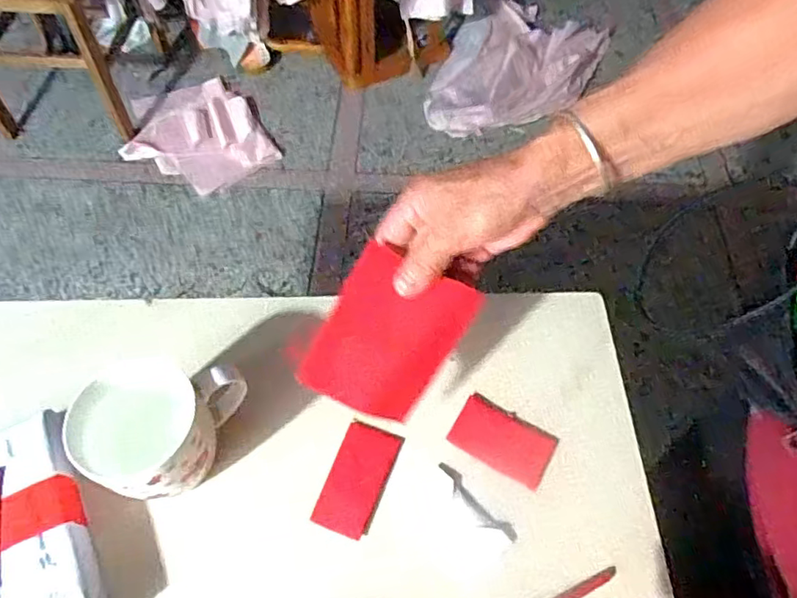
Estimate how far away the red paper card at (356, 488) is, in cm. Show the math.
Edge pixels: (378, 428), (334, 532)
True size ~ 8.5 cm
Size in the image = sqrt((378 - 334)**2 + (532 - 428)**2) = 113 px
Focal length ~ 580 px
Distance from the camera = focal length * true size / size in the image = 580 * 8.5 / 113 = 43.6 cm
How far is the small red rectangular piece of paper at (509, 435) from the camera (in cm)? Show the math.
Edge pixels: (457, 416), (547, 466)
True size ~ 8.0 cm
Size in the image = sqrt((547 - 457)**2 + (466 - 416)**2) = 103 px
Distance from the camera = focal length * true size / size in the image = 580 * 8.0 / 103 = 45.0 cm
